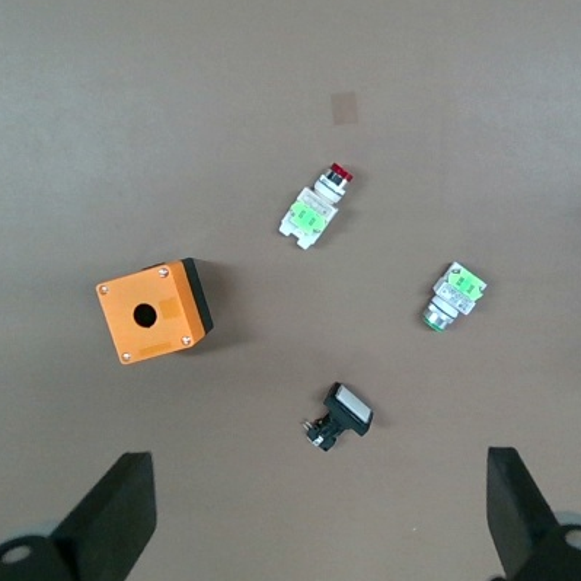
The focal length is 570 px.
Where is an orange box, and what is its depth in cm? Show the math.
Pixel: (156, 309)
Endpoints: (108, 325), (204, 297)
Size in the image = √((204 − 108)² + (325 − 297)²) = 100 px
Actual size ≈ 8.8 cm
Distance = focal length × actual size ÷ size in the image = 570 × 8.8 ÷ 100 = 50.2 cm
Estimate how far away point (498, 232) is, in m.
0.545
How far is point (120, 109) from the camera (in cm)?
54.2
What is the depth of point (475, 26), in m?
0.524
